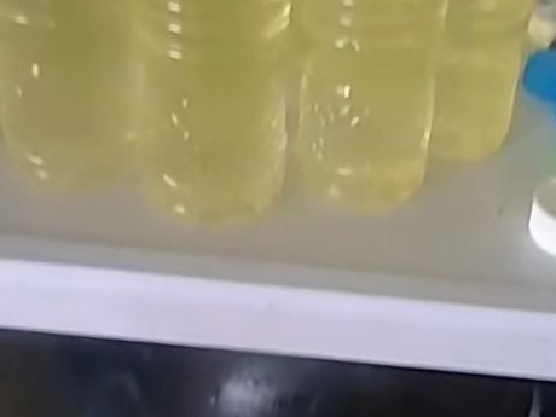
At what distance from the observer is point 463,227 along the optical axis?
34.4 cm

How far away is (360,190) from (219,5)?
10.7cm

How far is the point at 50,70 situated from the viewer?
31.6 cm

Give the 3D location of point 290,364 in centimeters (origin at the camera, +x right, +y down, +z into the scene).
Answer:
(1.0, 9.1, 48.0)

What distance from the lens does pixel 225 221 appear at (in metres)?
0.338

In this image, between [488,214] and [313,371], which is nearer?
[488,214]

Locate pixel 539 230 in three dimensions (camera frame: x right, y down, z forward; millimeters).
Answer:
(111, 10, 317)

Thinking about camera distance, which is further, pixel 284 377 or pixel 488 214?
pixel 284 377

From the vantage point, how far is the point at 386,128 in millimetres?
320

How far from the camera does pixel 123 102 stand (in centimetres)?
32.8

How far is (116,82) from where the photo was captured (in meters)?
0.323

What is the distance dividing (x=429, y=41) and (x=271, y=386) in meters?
0.262

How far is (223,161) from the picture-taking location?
32.1cm

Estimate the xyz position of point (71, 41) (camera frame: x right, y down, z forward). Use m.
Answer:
(-0.079, -0.066, 0.310)

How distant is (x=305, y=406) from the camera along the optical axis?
0.483 m

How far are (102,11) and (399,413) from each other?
0.998 ft

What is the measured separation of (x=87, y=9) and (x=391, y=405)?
0.302 m

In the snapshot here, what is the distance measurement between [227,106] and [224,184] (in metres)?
0.036

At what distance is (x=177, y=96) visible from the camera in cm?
30.1

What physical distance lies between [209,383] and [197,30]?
0.901 feet
